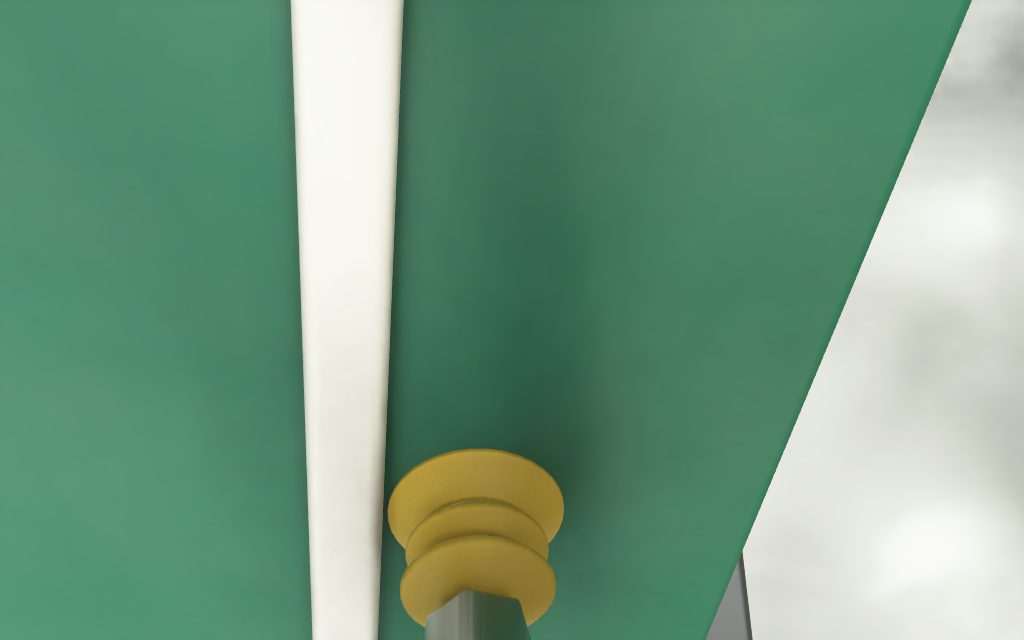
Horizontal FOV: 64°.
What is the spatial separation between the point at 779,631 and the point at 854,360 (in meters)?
0.10

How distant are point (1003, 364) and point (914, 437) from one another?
0.101 ft

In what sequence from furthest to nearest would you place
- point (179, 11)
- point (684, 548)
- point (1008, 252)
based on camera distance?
point (1008, 252)
point (684, 548)
point (179, 11)

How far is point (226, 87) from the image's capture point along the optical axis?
7.9 cm

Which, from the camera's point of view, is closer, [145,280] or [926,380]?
[145,280]

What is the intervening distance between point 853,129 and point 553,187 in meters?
0.03

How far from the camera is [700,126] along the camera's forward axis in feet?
0.28

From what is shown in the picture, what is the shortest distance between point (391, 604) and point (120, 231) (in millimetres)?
70

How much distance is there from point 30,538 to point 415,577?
0.06m

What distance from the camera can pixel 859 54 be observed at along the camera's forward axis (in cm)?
8.1

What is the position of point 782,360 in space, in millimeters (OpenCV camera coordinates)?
(34, 5, 102)

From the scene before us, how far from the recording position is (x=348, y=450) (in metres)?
0.10

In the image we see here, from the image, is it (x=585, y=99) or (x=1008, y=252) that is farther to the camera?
(x=1008, y=252)

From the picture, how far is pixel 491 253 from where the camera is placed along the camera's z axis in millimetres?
91

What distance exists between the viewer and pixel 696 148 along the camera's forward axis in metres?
0.09

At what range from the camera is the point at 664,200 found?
3.49 inches

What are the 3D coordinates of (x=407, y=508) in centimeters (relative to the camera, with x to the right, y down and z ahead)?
(-1.4, 2.6, 11.0)

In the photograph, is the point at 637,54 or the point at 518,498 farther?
the point at 518,498

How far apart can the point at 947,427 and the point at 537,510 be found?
17.1cm

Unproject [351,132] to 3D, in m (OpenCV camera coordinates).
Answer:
(-0.015, -0.018, 0.078)

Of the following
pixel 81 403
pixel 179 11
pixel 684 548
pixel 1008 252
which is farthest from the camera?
pixel 1008 252

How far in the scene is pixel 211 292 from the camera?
0.303 feet

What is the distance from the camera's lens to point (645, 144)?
0.09m
